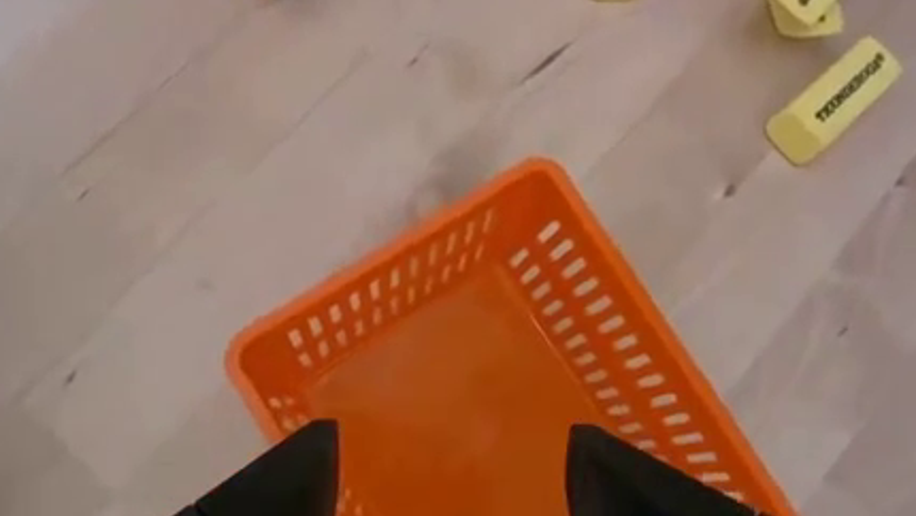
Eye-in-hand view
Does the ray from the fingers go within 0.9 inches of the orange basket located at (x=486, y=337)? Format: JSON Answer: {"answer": false}
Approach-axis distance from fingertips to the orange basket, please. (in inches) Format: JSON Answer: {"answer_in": 5.5}
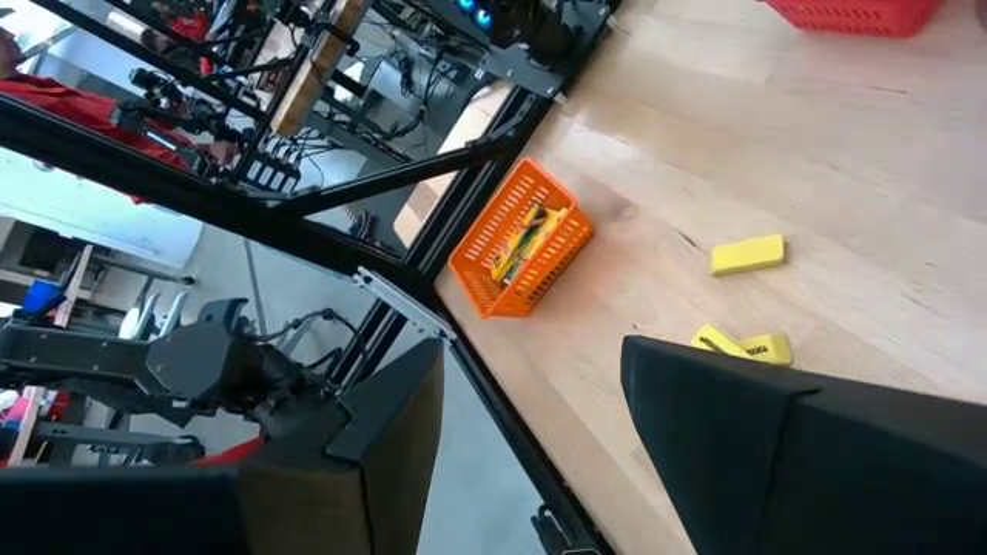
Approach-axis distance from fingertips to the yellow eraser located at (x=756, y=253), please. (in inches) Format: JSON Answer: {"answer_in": 10.6}
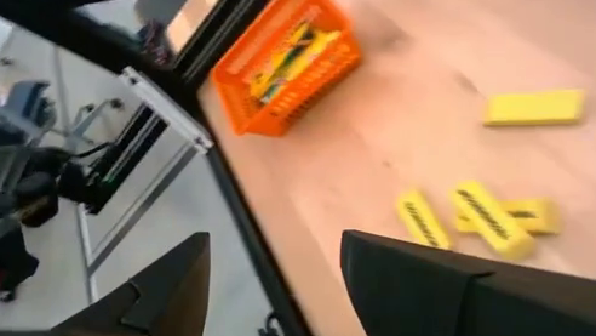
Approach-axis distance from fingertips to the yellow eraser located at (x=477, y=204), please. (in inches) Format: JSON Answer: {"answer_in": 6.1}
